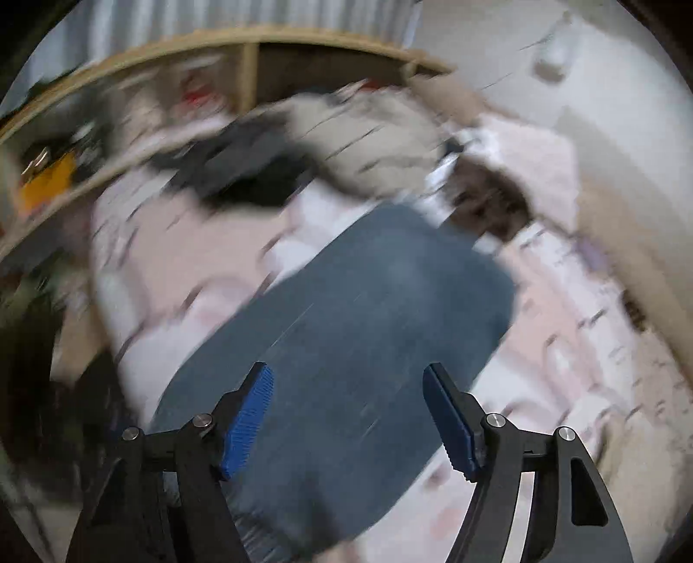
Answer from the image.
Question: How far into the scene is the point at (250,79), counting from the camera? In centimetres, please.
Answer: 49.9cm

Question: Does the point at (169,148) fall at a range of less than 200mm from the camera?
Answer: no

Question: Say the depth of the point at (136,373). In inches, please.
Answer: 8.6in

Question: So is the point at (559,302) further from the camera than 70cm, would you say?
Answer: no

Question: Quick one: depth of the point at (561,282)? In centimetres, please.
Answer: 50.5cm

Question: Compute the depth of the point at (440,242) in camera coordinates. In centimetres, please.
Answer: 39.7cm

